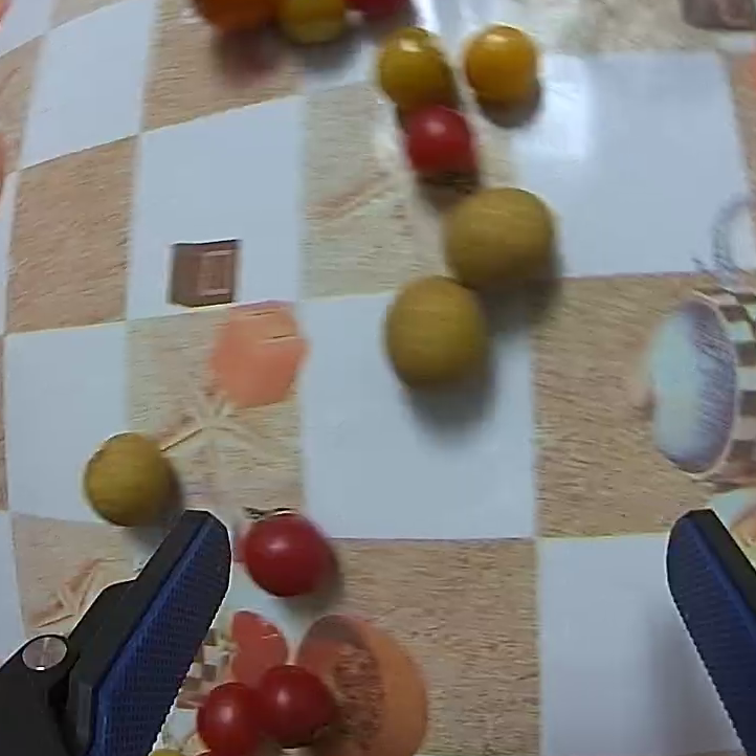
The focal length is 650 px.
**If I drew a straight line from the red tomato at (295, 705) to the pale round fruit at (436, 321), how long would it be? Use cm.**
Approx. 10.8 cm.

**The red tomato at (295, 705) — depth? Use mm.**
Approx. 150 mm.

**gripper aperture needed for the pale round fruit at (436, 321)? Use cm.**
Approx. 2.4 cm.

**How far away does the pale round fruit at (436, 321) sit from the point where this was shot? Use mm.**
Approx. 146 mm.

